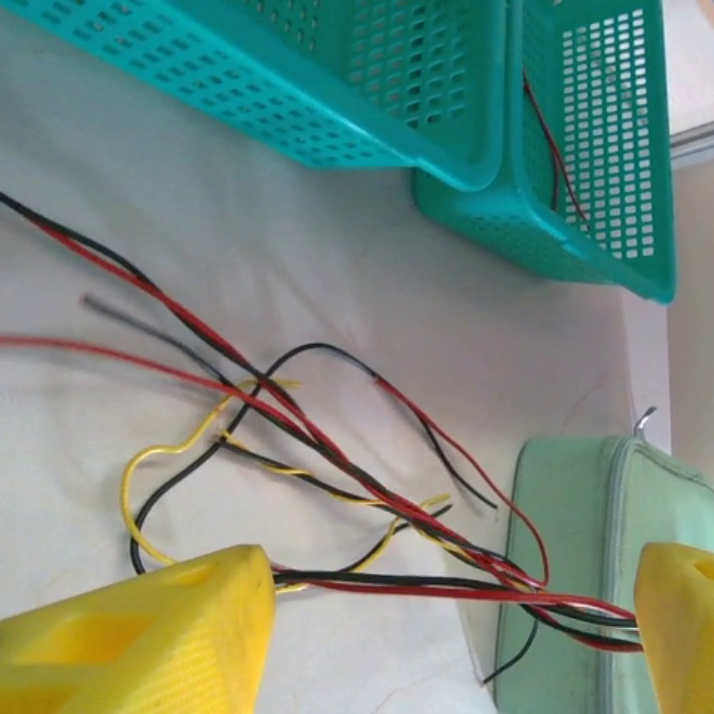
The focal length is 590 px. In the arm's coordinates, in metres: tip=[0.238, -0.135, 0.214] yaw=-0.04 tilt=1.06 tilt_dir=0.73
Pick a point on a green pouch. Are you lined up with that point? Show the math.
Green pouch: pixel (600, 497)
Spot straight below the gripper: (28, 522)
Gap right in the image ≈ 0.327 m
Gap up in the image ≈ 0.000 m
Image right, in the arm's axes = (cos(yaw), sin(yaw)) = (cos(-0.04), sin(-0.04)) = (0.999, -0.040)
Image up, in the arm's axes = (-sin(yaw), cos(yaw)) = (0.040, 0.999)
Move = gap right × image right + gap up × image up = 0.327 × (0.999, -0.040) + 0.000 × (0.040, 0.999) = (0.327, -0.013) m
Goal = tip + move = (0.238, -0.135) + (0.327, -0.013) = (0.565, -0.148) m
Length of the move = √(0.327² + (-0.013)²) = 0.327 m
Lined up (within 0.02 m)? 0.327 ≥ 0.02, so no
